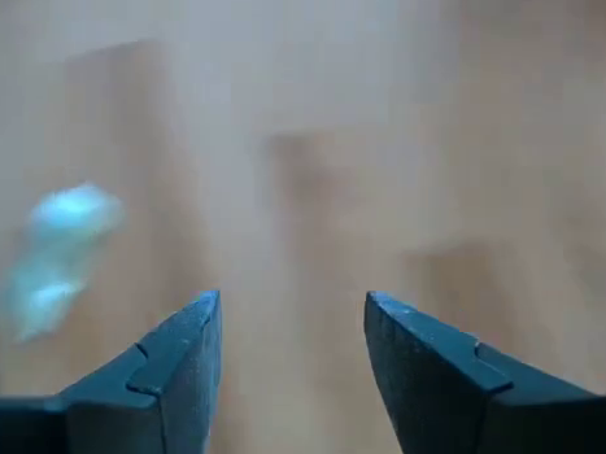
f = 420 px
Euclidean distance to the loose sachet near 55,253 from fingertips: 11.7 centimetres.
